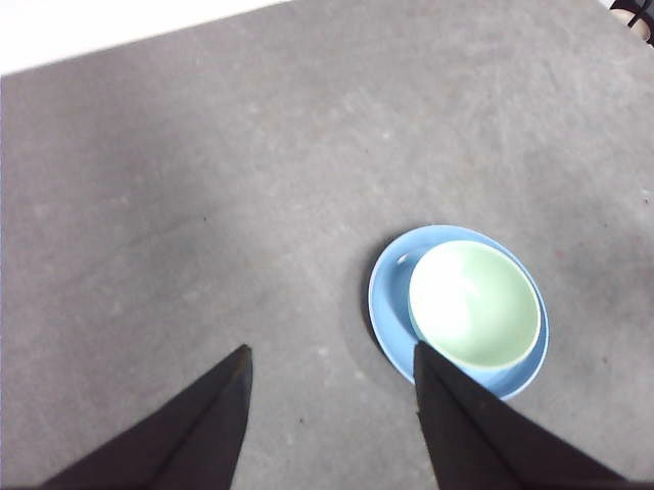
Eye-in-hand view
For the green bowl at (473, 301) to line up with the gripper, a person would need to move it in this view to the left.
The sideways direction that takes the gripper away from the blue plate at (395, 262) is left.
